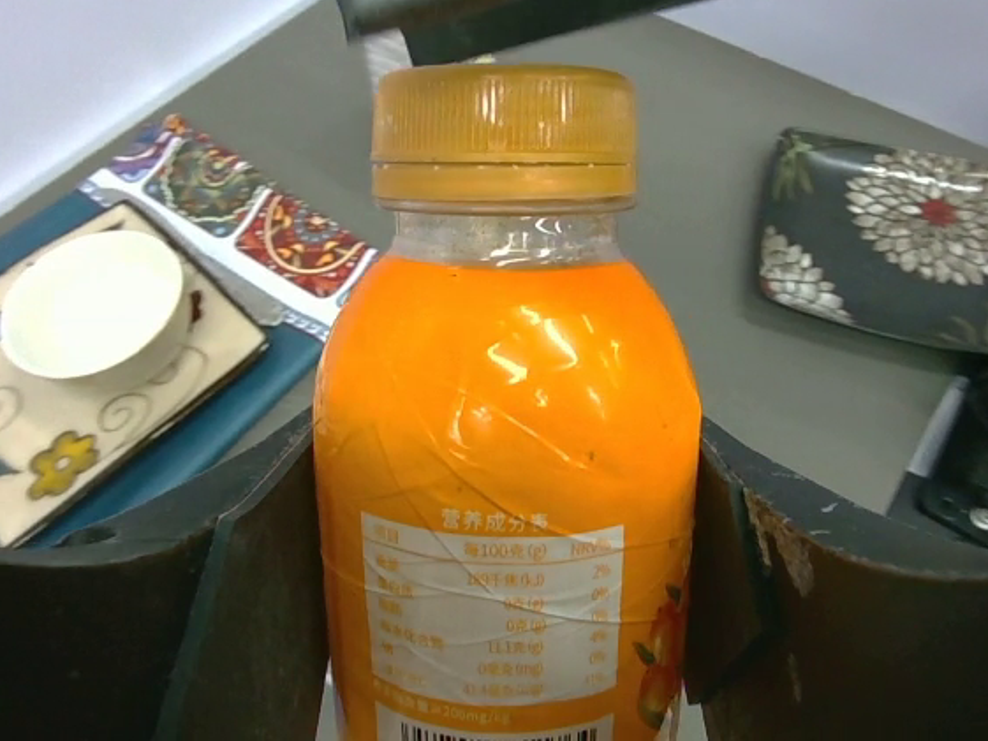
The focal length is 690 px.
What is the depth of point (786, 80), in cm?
66.2
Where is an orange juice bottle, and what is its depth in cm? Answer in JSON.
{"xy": [509, 398], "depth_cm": 8.5}
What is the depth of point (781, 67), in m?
0.673
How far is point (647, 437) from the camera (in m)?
0.089
